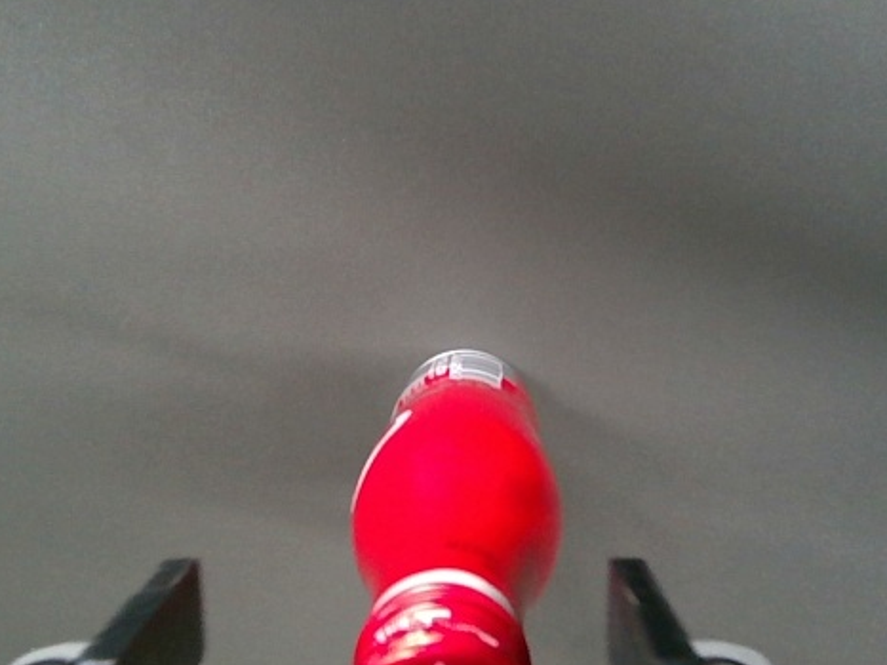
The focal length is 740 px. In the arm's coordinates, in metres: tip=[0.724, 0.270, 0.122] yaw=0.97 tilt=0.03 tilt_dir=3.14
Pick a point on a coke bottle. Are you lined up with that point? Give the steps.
Coke bottle: pixel (457, 572)
Going straight down, the gripper lands at: (396, 575)
Error right in the picture ≈ 0.013 m
Error up in the picture ≈ 0.013 m
Picture right, in the arm's axes = (cos(yaw), sin(yaw)) = (cos(0.97), sin(0.97)) = (0.565, 0.825)
Picture up, in the arm's axes = (-sin(yaw), cos(yaw)) = (-0.825, 0.565)
Move = error right × picture right + error up × picture up = 0.013 × (0.565, 0.825) + 0.013 × (-0.825, 0.565) = (-0.003, 0.018) m
New position = tip + move = (0.724, 0.270) + (-0.003, 0.018) = (0.721, 0.288) m
Length of the move = √((-0.003)² + 0.018²) = 0.018 m
Lined up (within 0.02 m)? 0.018 < 0.02, so yes
